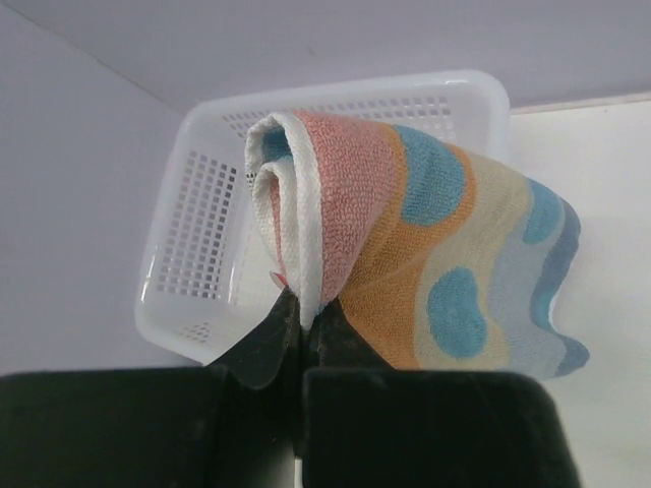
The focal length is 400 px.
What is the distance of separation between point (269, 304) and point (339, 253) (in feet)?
1.217

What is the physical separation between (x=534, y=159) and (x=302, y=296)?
1.091ft

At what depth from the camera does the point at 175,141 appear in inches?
17.63

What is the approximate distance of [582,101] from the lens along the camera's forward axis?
1.132ft

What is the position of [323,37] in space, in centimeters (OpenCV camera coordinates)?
(-0.3, -16.7, 31.0)

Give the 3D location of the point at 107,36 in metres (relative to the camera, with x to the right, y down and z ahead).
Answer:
(-0.195, -0.189, 0.347)

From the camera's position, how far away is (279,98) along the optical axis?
387 mm

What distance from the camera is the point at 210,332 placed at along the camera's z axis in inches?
16.17

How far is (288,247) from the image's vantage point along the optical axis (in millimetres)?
108

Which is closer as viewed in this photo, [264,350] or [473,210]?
[264,350]

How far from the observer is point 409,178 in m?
0.129

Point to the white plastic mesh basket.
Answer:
(193, 214)

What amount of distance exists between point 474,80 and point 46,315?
1.403 ft

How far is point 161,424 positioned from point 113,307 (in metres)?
0.458

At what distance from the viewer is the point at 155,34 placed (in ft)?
1.090

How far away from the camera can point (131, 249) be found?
443 millimetres

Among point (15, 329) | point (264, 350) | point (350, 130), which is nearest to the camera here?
point (264, 350)

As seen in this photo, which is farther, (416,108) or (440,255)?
(416,108)
